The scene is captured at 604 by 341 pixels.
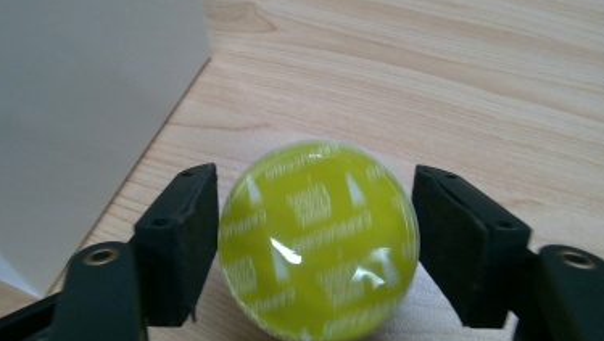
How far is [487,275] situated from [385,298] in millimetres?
22

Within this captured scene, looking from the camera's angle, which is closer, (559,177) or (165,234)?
(165,234)

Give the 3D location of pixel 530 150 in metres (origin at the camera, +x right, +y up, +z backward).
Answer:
(0.098, 0.009, -0.154)

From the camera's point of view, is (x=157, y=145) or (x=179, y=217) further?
(x=157, y=145)

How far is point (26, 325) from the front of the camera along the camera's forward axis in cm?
6.1

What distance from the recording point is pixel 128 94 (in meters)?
0.122

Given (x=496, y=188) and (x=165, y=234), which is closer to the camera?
(x=165, y=234)

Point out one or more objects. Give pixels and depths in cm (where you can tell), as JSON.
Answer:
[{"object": "box", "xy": [66, 106], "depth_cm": 9.8}, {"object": "worktop", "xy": [443, 89], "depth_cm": 17.0}, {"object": "yellow-green capsule", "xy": [318, 243]}]

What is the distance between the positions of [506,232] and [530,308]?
14 millimetres

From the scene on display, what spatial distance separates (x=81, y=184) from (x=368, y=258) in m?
0.096

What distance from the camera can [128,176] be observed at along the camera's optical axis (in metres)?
0.138

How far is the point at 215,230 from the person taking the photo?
9.2cm

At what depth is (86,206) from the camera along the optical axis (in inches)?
4.66

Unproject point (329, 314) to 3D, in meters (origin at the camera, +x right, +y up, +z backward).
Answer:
(0.006, -0.032, -0.078)

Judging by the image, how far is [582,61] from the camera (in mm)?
183

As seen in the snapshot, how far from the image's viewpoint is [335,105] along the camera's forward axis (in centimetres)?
16.2

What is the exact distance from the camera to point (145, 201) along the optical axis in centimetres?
13.3

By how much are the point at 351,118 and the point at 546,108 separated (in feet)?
0.300
